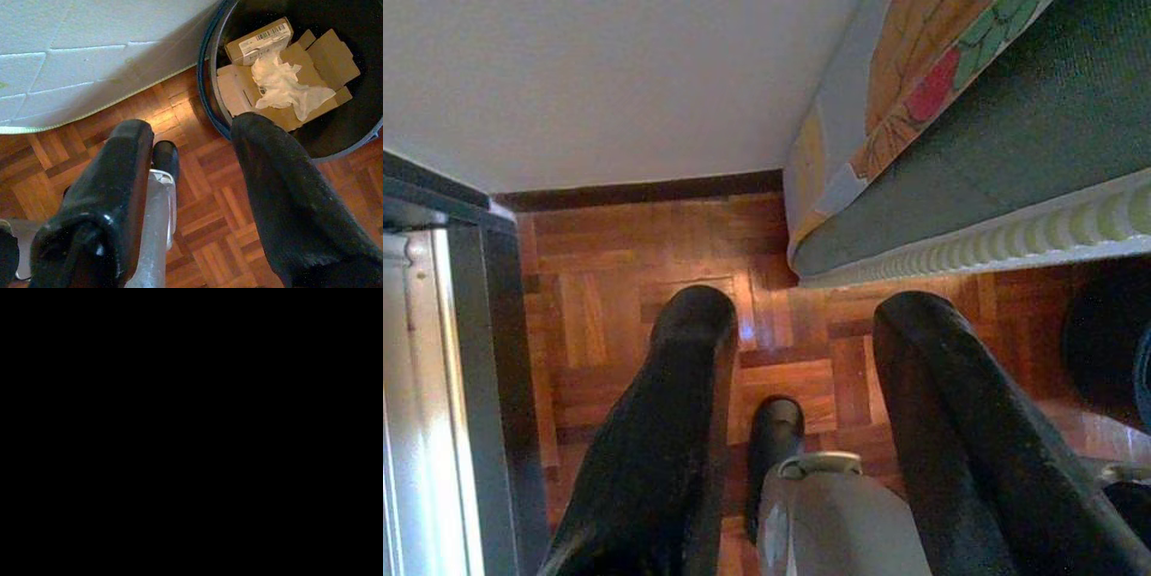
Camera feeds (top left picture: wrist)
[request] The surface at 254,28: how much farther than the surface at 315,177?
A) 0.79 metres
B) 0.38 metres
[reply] B) 0.38 metres
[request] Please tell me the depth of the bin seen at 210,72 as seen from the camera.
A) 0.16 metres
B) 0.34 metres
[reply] B) 0.34 metres
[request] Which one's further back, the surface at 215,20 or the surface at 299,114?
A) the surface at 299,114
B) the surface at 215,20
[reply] A) the surface at 299,114
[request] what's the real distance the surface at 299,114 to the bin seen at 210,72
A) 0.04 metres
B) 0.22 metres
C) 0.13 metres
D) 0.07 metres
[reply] B) 0.22 metres
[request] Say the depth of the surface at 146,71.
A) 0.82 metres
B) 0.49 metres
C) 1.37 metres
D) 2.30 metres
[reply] B) 0.49 metres
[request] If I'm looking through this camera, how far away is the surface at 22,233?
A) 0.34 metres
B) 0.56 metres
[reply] A) 0.34 metres
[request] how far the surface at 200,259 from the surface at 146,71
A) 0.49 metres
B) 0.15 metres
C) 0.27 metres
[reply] A) 0.49 metres
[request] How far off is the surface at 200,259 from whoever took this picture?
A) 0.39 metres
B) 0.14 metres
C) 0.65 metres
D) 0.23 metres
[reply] C) 0.65 metres
